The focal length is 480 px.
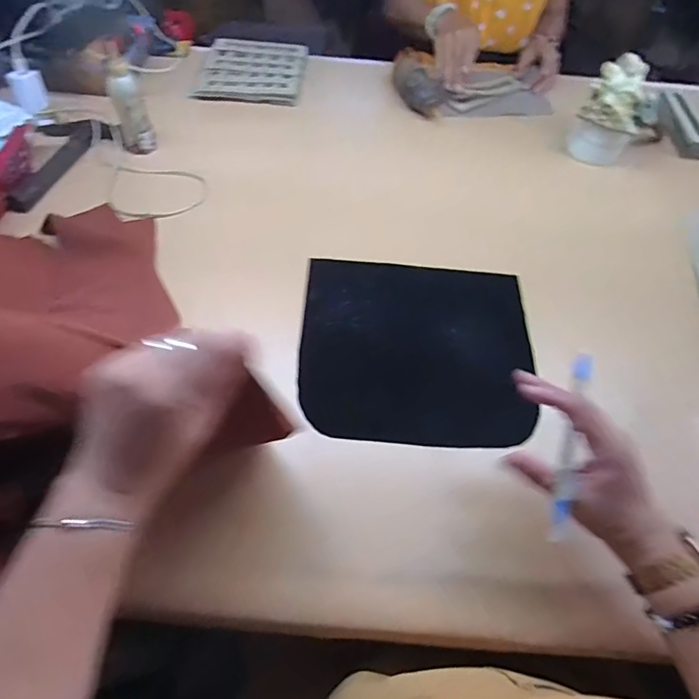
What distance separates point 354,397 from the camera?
554 mm

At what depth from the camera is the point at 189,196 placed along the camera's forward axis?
669mm

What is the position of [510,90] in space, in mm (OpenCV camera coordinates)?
(296, -476, 881)

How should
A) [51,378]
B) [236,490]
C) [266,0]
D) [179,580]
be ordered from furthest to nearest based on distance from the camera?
[266,0], [236,490], [179,580], [51,378]

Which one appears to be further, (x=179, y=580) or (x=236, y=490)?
(x=236, y=490)

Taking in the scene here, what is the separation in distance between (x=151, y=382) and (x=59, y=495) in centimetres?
9.3

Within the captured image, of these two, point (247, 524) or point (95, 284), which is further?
point (95, 284)

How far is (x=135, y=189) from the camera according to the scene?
664 mm

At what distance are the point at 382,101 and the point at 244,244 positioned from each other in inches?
14.94

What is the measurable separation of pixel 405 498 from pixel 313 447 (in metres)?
0.10

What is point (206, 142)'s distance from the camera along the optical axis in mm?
728

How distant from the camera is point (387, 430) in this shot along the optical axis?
21.33 inches

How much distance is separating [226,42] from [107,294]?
1.914ft

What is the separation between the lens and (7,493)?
369 mm

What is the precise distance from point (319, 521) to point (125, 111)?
1.970ft

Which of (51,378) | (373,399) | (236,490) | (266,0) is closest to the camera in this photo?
(51,378)

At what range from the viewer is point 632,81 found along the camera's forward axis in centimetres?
67.0

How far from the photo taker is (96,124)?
0.70m

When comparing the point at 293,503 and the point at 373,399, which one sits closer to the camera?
the point at 293,503

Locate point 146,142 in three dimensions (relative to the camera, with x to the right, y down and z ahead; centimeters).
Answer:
(-29.8, -30.4, 70.4)

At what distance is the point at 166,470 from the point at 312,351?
27.2 cm

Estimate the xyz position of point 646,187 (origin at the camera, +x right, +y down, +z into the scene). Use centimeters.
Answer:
(43.2, -23.5, 69.7)

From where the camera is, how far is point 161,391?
0.27 meters
